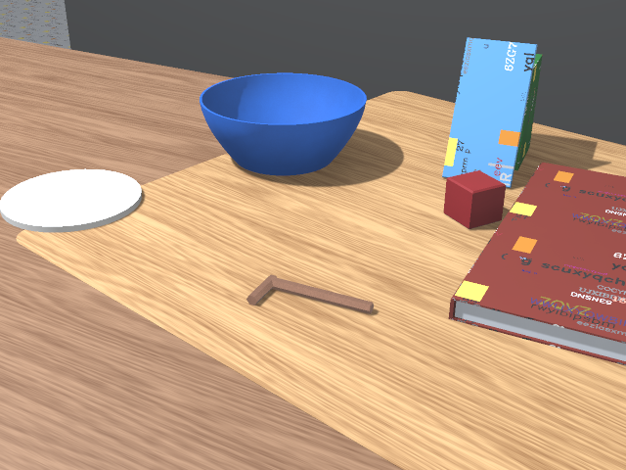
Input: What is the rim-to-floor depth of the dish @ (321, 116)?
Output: 3.7 cm
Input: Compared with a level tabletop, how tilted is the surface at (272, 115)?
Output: 58 degrees
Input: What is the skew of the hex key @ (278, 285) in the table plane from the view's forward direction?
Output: 64 degrees
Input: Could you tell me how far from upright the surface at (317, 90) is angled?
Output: 18 degrees
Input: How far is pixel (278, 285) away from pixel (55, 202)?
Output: 18.0 cm
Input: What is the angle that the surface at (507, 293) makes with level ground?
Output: 0 degrees
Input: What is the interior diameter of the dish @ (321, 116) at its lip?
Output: 11.7 cm
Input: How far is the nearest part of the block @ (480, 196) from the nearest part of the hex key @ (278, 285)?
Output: 11.1 cm
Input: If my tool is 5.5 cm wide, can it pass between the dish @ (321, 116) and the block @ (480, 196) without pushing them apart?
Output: Yep
